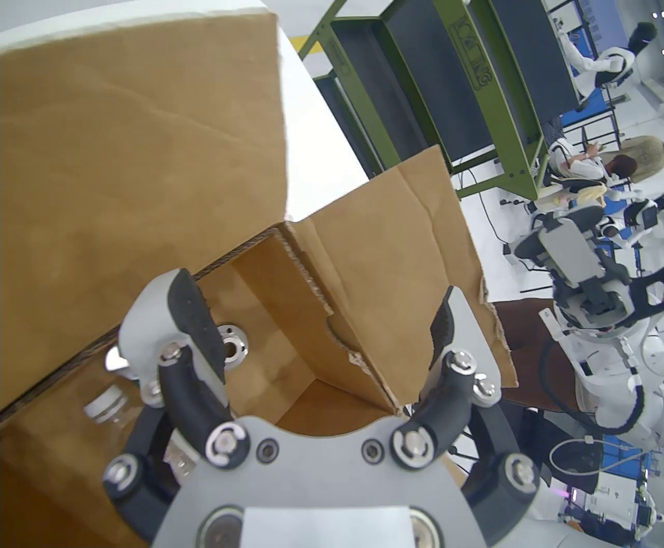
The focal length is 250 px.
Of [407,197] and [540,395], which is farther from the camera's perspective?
[540,395]

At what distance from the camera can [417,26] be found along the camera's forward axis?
2.803ft

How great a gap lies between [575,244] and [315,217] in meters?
0.182

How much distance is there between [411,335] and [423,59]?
3.849 ft

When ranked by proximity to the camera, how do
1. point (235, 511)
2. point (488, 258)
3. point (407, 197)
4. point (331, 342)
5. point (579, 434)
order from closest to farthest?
point (235, 511)
point (407, 197)
point (331, 342)
point (579, 434)
point (488, 258)

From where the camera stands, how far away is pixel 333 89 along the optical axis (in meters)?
1.110

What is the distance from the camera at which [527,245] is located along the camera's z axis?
0.170 meters

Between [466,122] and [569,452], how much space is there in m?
1.830

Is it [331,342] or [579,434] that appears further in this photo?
[579,434]

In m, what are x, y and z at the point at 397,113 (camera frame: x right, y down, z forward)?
(0.286, -0.626, 0.919)

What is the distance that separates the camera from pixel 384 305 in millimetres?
234

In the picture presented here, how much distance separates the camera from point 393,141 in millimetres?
885

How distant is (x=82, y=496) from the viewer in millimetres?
209

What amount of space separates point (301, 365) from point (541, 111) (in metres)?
1.191

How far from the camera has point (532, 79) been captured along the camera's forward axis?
0.768 meters

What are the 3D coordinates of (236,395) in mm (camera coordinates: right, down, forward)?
(-107, 147, 306)

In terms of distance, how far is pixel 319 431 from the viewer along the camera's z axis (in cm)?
29.7
